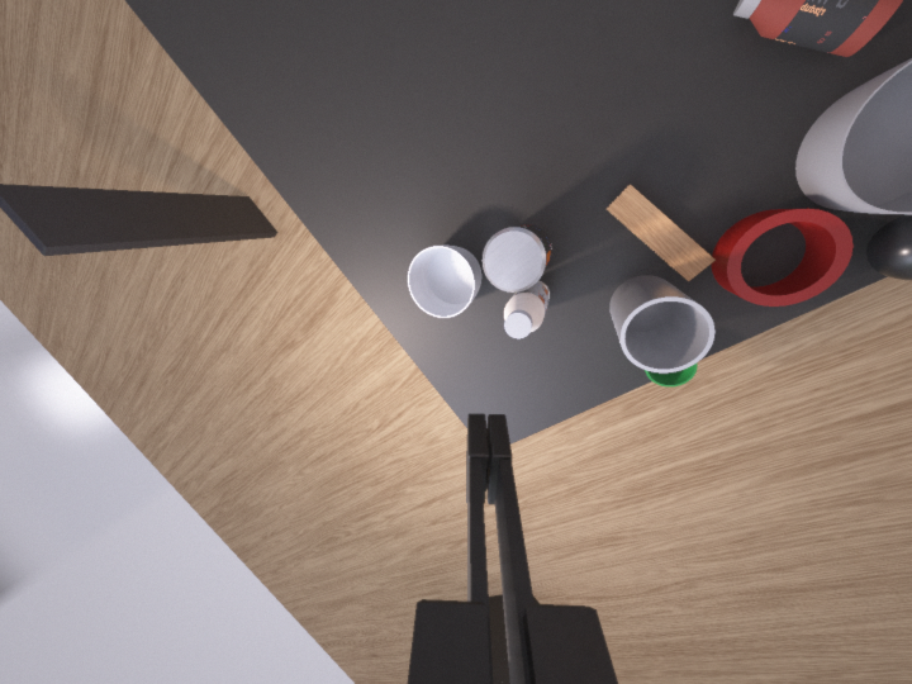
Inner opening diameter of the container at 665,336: 7.4 centimetres
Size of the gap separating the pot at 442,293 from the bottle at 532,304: 5.3 centimetres
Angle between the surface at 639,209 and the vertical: 90°
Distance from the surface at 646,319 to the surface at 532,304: 18.3 centimetres
